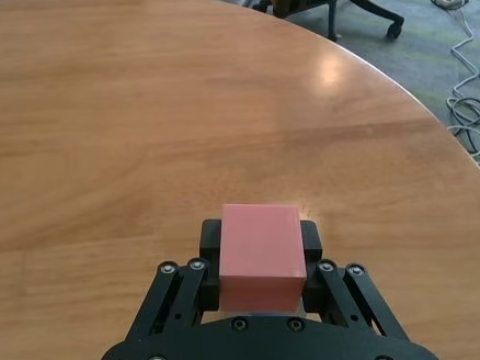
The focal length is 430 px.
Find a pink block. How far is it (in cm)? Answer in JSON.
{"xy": [262, 258], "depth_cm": 14.7}
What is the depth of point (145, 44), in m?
0.400
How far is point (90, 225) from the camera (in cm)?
26.5
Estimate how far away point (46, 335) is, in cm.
21.9
